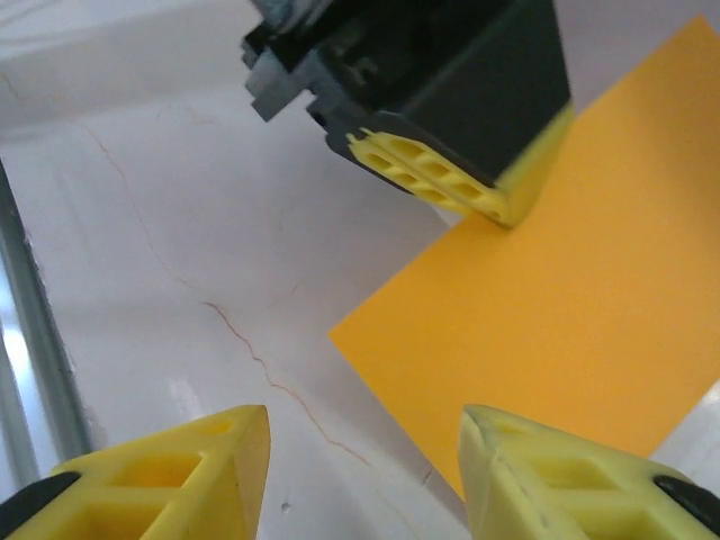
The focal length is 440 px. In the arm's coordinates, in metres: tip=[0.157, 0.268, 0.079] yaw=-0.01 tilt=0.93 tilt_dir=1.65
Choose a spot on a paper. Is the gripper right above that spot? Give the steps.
Paper: at (574, 321)
Where the gripper would land: (386, 451)
Gap right in the picture ~ 0.066 m
Gap up in the picture ~ 0.039 m
Picture right, in the arm's axes = (cos(yaw), sin(yaw)) = (cos(-0.01), sin(-0.01)) = (1.000, -0.010)
Picture up, in the arm's axes = (-sin(yaw), cos(yaw)) = (0.010, 1.000)
Move = gap right * picture right + gap up * picture up = 0.066 * (1.000, -0.010) + 0.039 * (0.010, 1.000) = (0.066, 0.038) m
New position = tip + move = (0.157, 0.268) + (0.066, 0.038) = (0.223, 0.306) m
Length of the move = sqrt(0.066**2 + 0.038**2) = 0.076 m
Lined up (within 0.02 m)? 0.076 >= 0.02, so no
